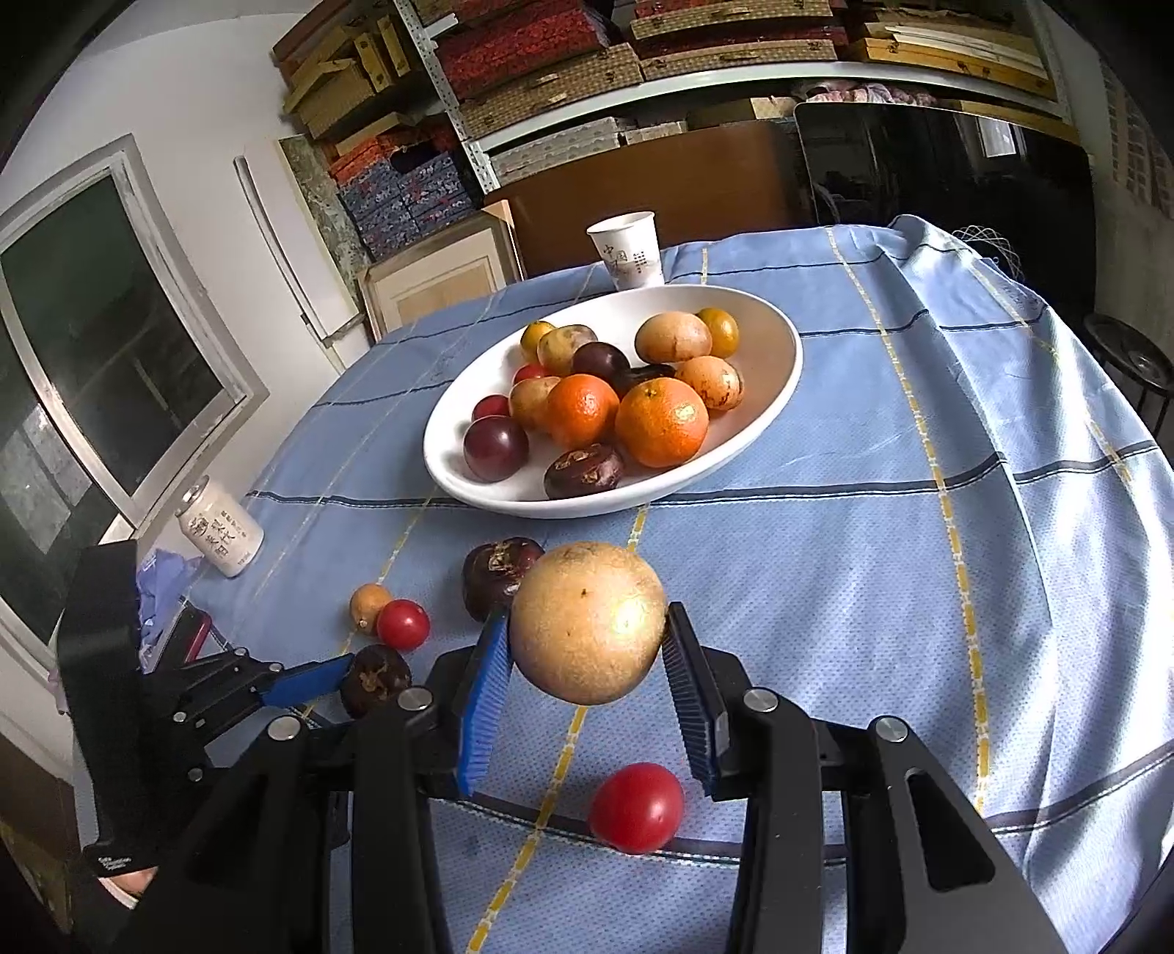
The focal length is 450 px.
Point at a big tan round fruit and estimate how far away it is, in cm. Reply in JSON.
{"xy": [588, 607], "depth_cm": 10.6}
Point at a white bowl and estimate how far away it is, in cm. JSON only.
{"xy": [768, 359], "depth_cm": 26.1}
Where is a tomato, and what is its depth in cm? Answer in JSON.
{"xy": [637, 809], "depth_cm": 11.3}
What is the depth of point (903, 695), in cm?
12.7
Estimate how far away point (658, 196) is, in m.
1.04
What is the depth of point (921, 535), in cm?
16.7
